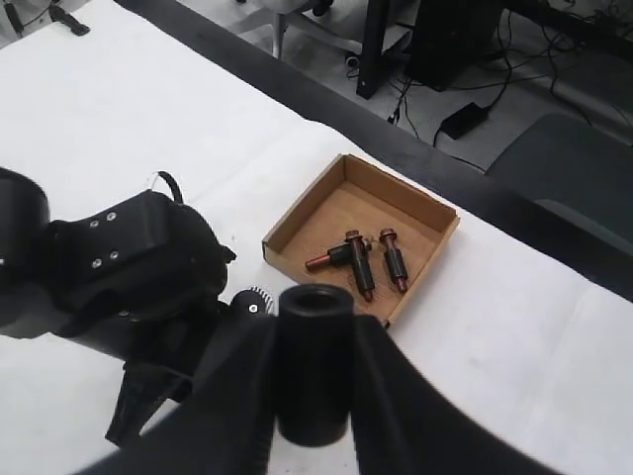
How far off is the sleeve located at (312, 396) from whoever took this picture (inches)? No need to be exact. I'd estimate 4 inches.
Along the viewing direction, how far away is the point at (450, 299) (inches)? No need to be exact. It's 20 inches away.
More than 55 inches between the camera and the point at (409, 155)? no
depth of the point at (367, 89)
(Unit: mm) Its depth is about 1661 millimeters.
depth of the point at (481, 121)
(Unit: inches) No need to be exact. Approximately 65 inches.
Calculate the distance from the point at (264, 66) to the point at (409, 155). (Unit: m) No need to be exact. I get 0.25 meters.
